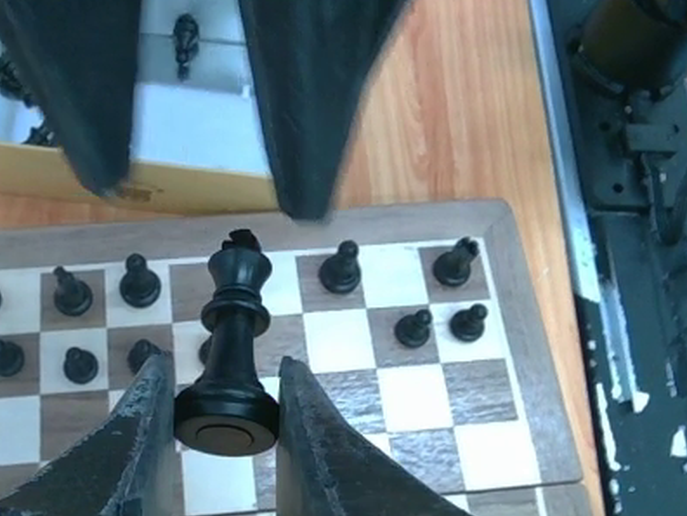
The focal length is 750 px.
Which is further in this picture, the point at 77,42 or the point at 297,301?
the point at 297,301

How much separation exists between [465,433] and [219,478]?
0.369 feet

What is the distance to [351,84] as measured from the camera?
0.428ft

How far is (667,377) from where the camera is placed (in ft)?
1.324

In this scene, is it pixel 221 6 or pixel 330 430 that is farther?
pixel 221 6

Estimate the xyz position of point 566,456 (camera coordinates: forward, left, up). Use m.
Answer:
(0.349, -0.098, -0.089)

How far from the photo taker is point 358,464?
0.093m

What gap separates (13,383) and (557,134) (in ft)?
1.073

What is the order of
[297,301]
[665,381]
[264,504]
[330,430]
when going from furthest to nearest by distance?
[665,381] → [297,301] → [330,430] → [264,504]

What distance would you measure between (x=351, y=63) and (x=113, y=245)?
0.254 meters

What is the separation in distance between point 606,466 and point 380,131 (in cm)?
21.1

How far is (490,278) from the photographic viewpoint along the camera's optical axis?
1.250 feet

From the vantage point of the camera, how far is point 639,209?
1.444 ft

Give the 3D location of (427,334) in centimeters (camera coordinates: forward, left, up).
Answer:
(35.5, -3.7, -3.6)

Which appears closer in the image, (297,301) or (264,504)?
(264,504)

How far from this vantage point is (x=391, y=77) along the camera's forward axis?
45.4cm

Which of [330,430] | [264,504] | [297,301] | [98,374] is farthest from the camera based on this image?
[297,301]

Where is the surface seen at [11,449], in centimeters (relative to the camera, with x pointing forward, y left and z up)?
(30.7, 14.4, -8.3)

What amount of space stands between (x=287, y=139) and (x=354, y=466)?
5.6 centimetres

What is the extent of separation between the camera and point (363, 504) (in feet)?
0.262

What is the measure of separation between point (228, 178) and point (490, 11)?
22.7 centimetres

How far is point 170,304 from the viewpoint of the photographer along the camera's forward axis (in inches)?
13.66

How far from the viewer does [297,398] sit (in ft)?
0.386
